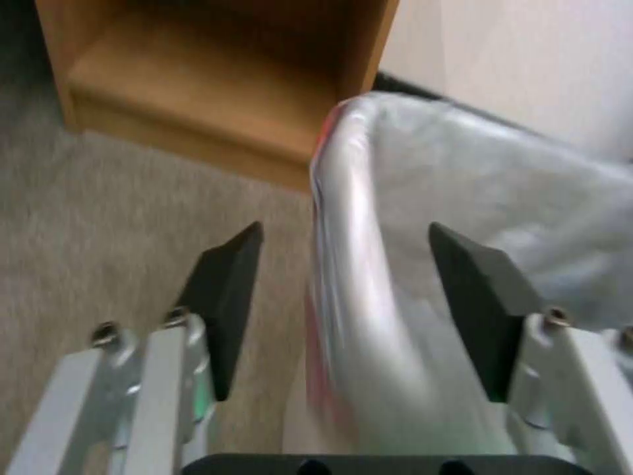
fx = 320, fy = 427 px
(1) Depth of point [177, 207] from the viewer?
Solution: 0.43 meters
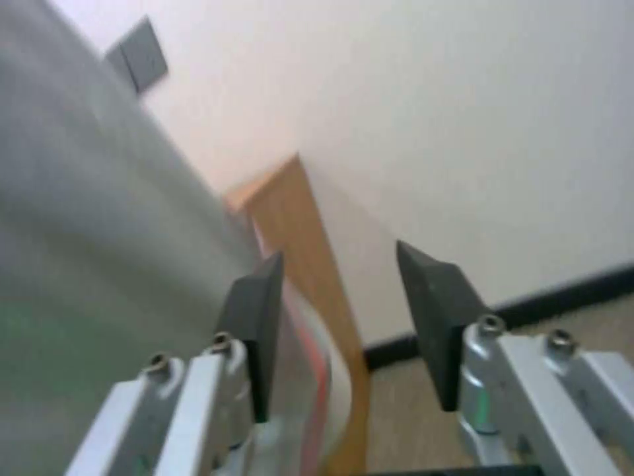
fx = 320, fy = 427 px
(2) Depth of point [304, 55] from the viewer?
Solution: 0.64 meters
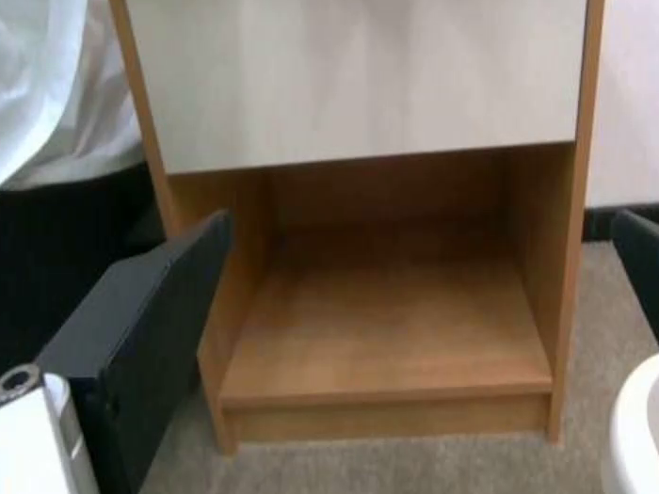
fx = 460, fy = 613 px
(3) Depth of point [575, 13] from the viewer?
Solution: 0.33 meters
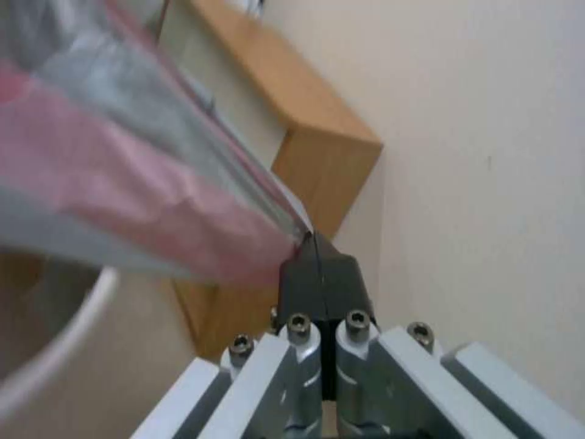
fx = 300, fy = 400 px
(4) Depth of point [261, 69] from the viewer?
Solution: 0.46 meters
